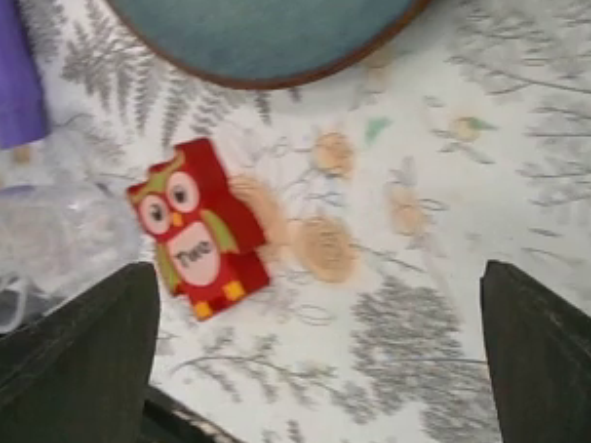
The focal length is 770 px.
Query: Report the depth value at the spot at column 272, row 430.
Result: 35.5 centimetres
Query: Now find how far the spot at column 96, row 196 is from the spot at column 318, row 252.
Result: 14.3 centimetres
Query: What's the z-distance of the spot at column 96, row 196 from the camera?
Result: 39.5 centimetres
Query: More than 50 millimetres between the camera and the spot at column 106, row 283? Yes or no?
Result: Yes
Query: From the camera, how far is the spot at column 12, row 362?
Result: 9.6 centimetres
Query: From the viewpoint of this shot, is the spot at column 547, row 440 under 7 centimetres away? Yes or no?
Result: No
